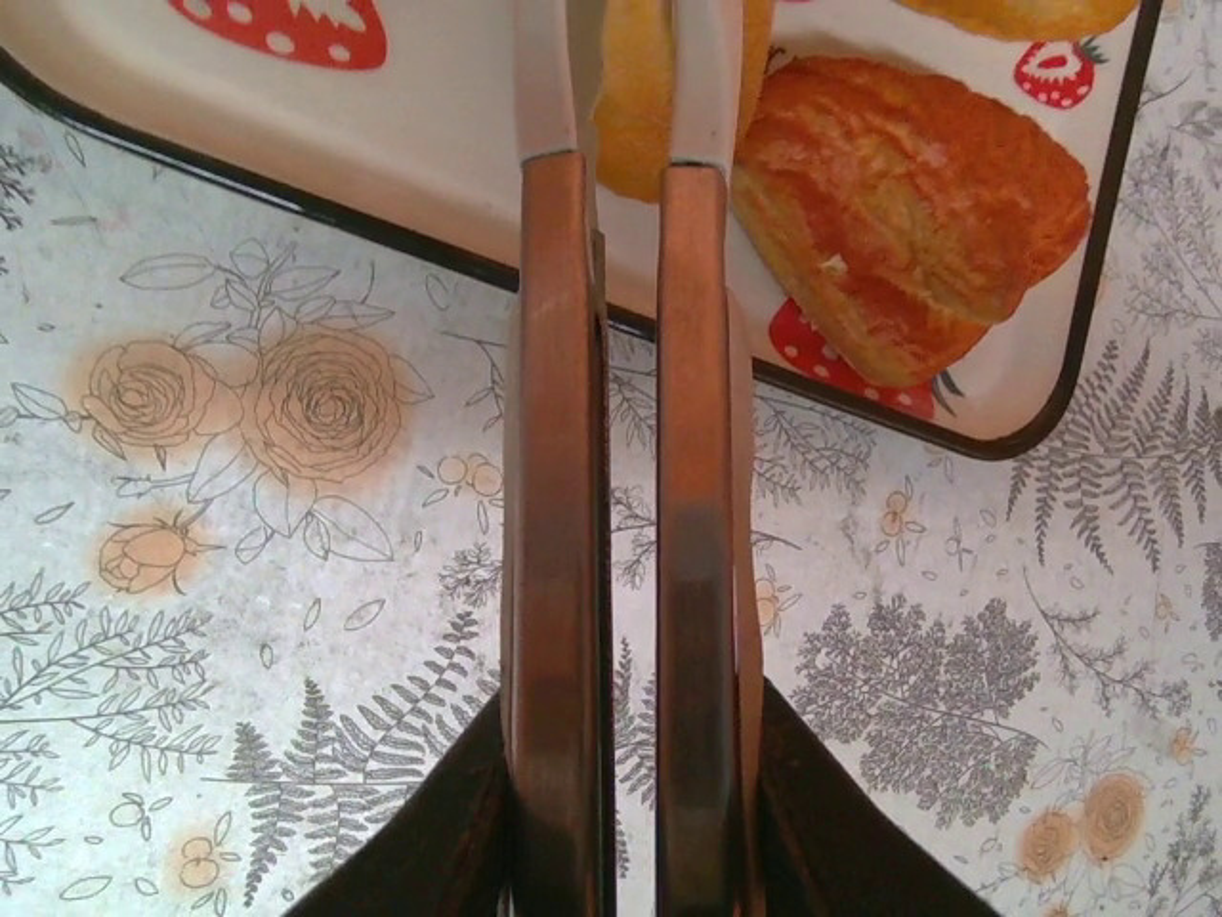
Which side of the image centre is crowded by the brown pastry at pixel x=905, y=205, right or left?
1) left
2) right
2
If we cropped this photo down to only its right half, would the brown pastry still be in it?
1) no
2) yes
2
Suppose the planner flips the frame vertically. Which side, left or right, holds the tray at pixel x=379, y=132?
1) right
2) left
2
